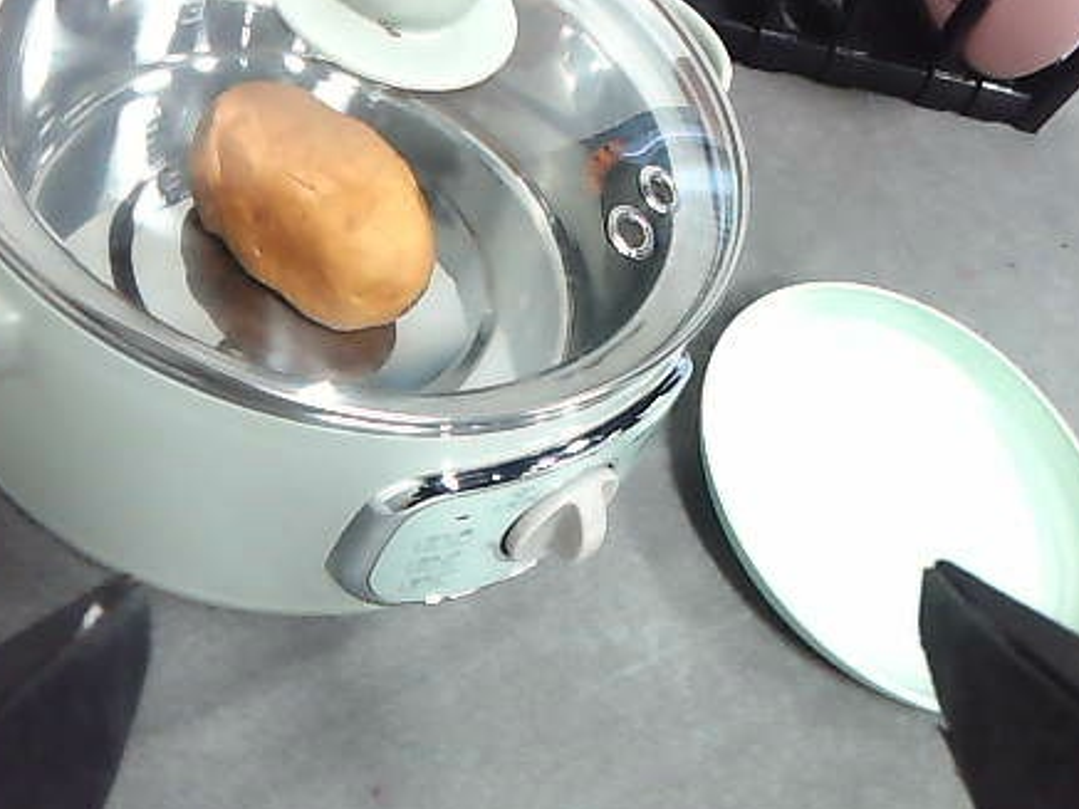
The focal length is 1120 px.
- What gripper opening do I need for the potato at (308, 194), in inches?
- 3.5 in
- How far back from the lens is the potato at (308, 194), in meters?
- 0.354 m
